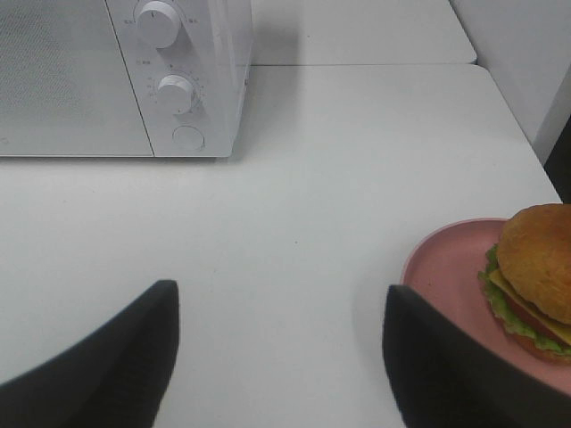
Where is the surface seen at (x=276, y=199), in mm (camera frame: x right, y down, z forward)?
(-11, 1, 496)

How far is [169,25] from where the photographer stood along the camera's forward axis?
39.6 cm

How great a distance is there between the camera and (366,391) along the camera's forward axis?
13.55 inches

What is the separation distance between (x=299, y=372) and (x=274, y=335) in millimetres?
38

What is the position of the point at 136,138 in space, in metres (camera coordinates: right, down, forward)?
(-0.170, -0.067, 0.507)

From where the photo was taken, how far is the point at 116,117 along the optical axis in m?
0.485

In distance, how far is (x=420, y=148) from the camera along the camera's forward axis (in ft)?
1.747

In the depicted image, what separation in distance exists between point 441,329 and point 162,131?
1.474 feet

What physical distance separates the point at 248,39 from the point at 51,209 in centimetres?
35.3

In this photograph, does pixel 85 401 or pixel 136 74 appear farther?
pixel 136 74

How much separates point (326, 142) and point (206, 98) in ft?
0.541

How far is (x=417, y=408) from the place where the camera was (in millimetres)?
111

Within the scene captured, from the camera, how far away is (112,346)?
0.283 feet

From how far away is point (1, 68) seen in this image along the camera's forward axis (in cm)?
44.2

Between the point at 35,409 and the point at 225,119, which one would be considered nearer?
the point at 35,409

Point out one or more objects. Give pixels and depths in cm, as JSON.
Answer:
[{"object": "pink plate", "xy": [446, 267], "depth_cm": 41.2}, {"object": "burger", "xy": [535, 276], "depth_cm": 30.5}]

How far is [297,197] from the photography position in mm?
495

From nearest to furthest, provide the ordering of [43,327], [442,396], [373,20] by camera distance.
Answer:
1. [442,396]
2. [43,327]
3. [373,20]
